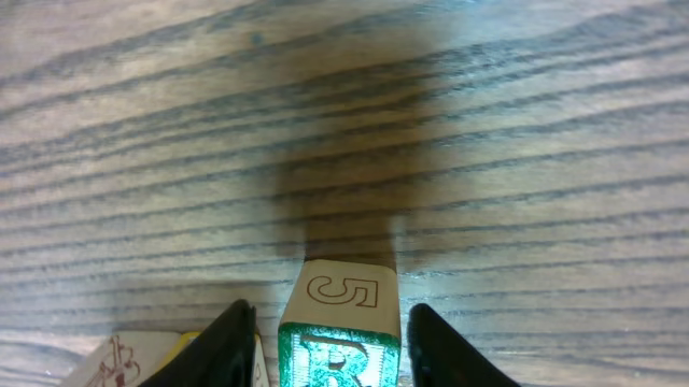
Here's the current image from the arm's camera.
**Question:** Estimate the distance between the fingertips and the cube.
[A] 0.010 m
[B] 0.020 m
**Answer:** [A] 0.010 m

